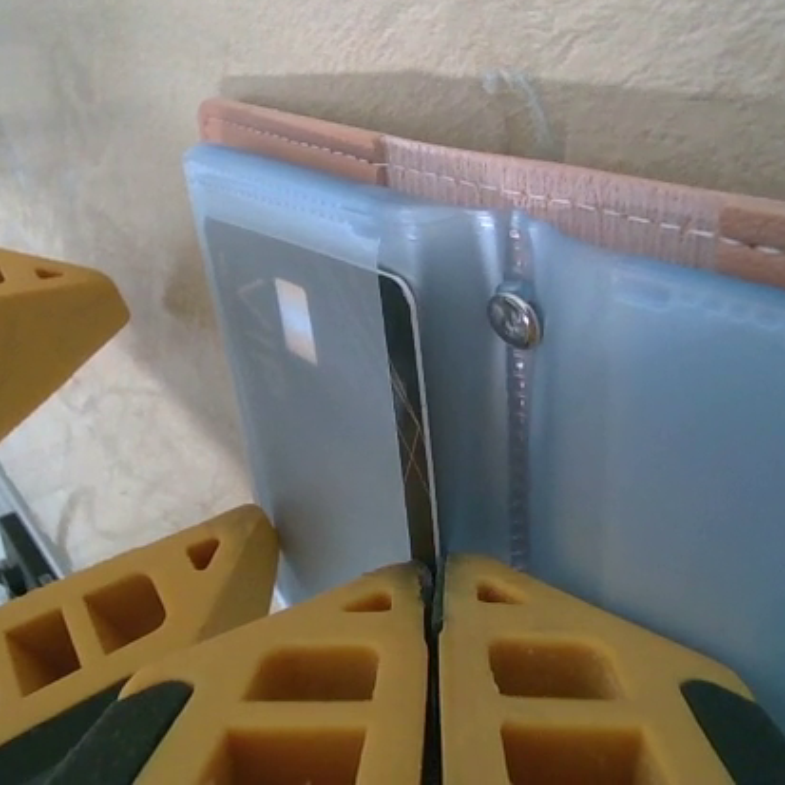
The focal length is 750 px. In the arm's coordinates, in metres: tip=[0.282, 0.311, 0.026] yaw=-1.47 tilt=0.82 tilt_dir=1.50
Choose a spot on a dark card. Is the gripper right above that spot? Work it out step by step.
Dark card: at (403, 424)
Where the gripper would land: (495, 558)
Error right in the image ≈ -0.010 m
Error up in the image ≈ 0.019 m
Image right, in the arm's axes = (cos(yaw), sin(yaw)) = (cos(-1.47), sin(-1.47)) = (0.101, -0.995)
Image up, in the arm's axes = (-sin(yaw), cos(yaw)) = (0.995, 0.101)
Move = error right × image right + error up × image up = -0.010 × (0.101, -0.995) + 0.019 × (0.995, 0.101) = (0.018, 0.012) m
Target = tip + move = (0.282, 0.311) + (0.018, 0.012) = (0.300, 0.323) m
Distance to move = √(0.018² + 0.012²) = 0.022 m
Lined up (within 0.02 m)? 0.022 ≥ 0.02, so no
